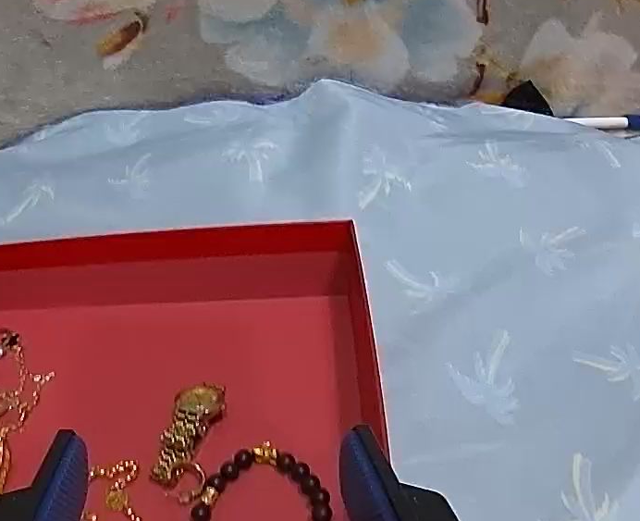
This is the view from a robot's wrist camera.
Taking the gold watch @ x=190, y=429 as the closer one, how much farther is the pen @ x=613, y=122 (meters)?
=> 0.231
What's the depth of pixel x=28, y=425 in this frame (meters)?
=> 0.244
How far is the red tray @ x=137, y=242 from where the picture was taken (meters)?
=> 0.295
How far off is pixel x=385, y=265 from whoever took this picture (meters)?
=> 0.338
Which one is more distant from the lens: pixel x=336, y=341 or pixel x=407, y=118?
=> pixel x=407, y=118
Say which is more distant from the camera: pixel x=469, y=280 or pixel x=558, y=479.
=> pixel x=469, y=280
